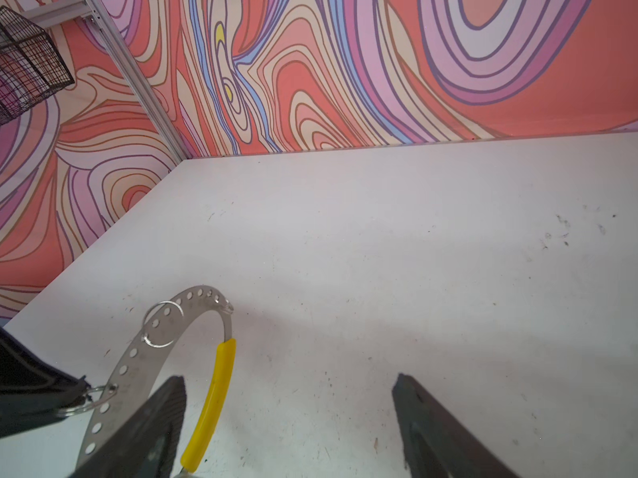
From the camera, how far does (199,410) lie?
26.0 centimetres

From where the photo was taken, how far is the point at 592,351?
22.9 cm

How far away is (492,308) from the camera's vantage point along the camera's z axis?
0.872 feet

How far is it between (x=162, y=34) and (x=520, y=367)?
800 millimetres

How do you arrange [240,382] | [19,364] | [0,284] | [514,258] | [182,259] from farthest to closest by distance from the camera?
[0,284] > [182,259] > [514,258] > [240,382] > [19,364]

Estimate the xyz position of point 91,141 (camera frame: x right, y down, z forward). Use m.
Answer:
(-0.555, -0.223, 0.584)

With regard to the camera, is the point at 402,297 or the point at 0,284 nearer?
the point at 402,297

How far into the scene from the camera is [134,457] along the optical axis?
2.32 inches

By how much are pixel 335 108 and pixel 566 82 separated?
323mm

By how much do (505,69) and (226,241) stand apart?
0.469 meters

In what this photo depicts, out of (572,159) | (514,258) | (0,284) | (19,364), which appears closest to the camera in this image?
(19,364)

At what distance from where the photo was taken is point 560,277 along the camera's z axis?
27.2cm

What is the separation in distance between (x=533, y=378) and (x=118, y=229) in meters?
0.733

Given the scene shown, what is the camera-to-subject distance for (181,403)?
0.085 meters

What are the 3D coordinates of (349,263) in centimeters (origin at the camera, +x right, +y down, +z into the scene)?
(3.5, 2.9, 34.0)

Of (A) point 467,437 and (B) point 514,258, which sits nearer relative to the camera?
(A) point 467,437

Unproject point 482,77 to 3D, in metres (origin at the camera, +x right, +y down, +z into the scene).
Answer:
(0.232, -0.219, 0.417)

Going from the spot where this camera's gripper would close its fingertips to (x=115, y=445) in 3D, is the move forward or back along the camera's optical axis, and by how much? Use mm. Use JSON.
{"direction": "back", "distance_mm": 35}

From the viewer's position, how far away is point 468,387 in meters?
0.228

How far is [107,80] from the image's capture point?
0.601 metres

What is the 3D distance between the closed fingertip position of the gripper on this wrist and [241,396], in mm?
204

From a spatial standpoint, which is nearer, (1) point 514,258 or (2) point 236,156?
(1) point 514,258

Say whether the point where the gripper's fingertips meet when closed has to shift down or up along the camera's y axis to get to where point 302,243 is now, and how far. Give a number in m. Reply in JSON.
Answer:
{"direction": "up", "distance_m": 0.043}

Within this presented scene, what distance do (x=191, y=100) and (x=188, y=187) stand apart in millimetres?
218

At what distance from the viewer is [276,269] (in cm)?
36.6

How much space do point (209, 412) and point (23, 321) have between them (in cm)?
54.5

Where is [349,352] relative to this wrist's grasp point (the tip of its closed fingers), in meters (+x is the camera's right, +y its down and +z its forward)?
(0.041, 0.054, 0.174)
